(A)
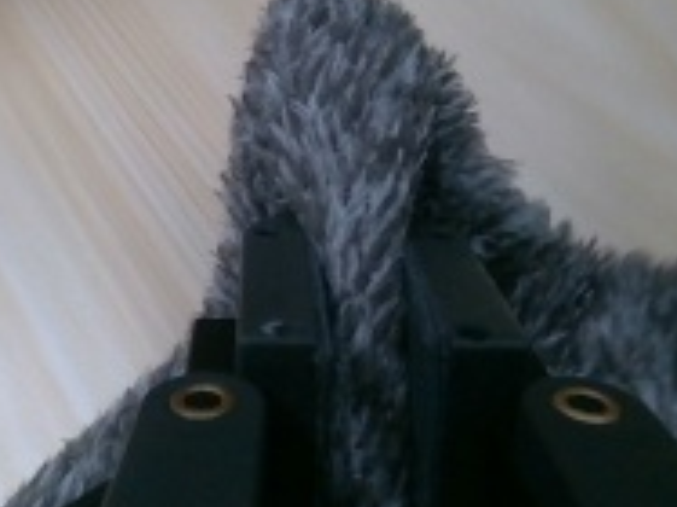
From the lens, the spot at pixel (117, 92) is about 17.1 cm away.
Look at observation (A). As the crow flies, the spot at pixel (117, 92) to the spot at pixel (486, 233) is 10.2 cm.
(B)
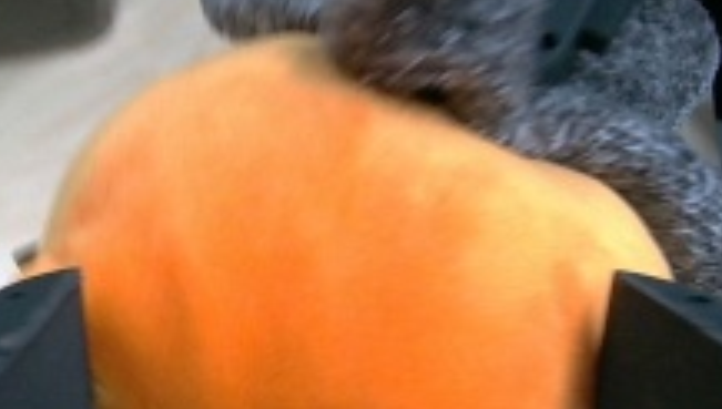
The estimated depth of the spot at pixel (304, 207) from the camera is 9.5 cm.
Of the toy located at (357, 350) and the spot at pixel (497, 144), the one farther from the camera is the spot at pixel (497, 144).
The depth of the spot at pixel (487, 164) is 11.1 cm.
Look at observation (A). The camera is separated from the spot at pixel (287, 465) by 7.3 cm.
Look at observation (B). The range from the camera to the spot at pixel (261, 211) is 9.5 cm.
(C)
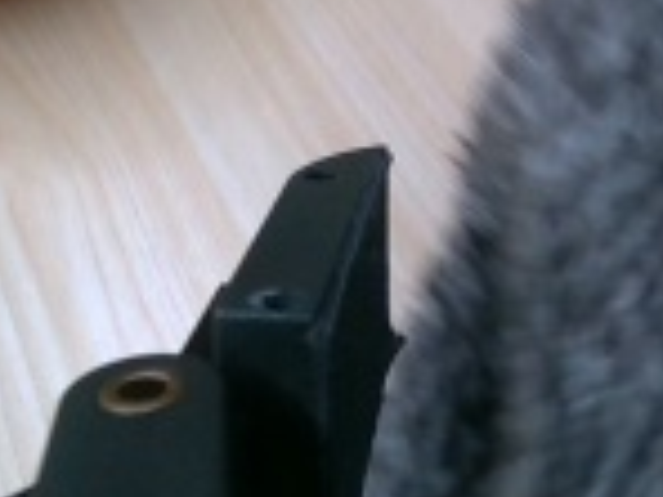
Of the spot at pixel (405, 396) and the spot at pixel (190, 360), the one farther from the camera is the spot at pixel (405, 396).
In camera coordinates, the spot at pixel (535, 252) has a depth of 13.4 cm.
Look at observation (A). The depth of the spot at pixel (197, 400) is 6.8 cm.
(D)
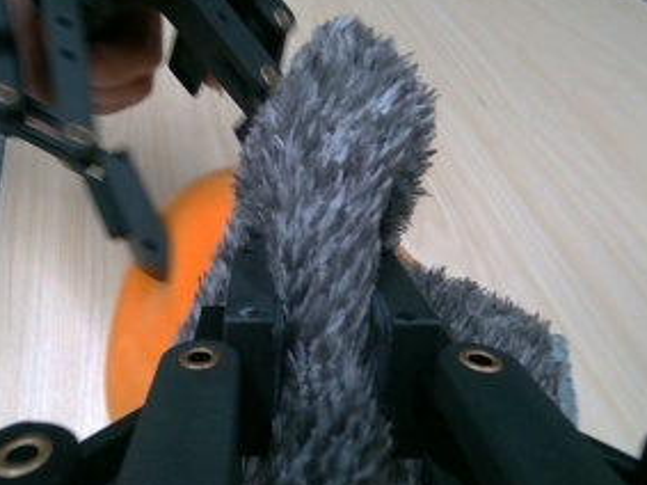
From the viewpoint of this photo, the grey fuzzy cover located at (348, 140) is 8.4 cm away.
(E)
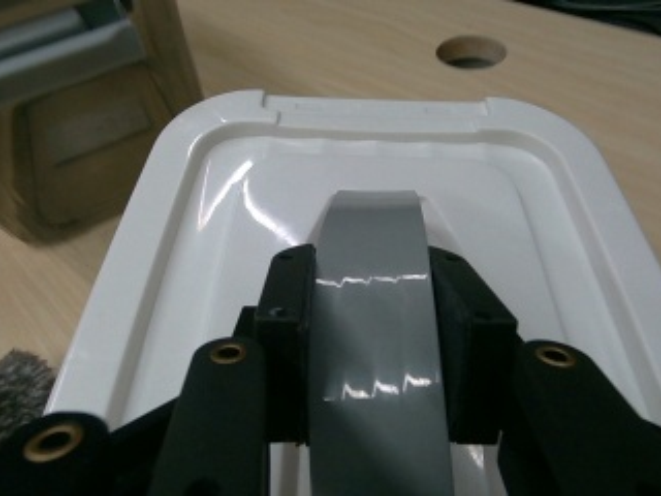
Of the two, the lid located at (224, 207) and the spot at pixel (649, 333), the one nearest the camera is the spot at pixel (649, 333).
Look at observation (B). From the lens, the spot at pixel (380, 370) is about 8.9 cm away.
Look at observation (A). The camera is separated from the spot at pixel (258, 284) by 8.2 cm.
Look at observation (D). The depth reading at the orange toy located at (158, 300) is 12.0 cm.
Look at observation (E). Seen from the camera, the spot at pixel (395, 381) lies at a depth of 7.6 cm.
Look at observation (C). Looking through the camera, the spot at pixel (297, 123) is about 20.2 cm away.
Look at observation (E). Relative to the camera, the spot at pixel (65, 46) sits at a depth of 15.6 cm.
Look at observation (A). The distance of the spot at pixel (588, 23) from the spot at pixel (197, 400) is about 13.9 cm.
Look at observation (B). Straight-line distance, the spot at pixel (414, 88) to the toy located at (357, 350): 5.4 cm.
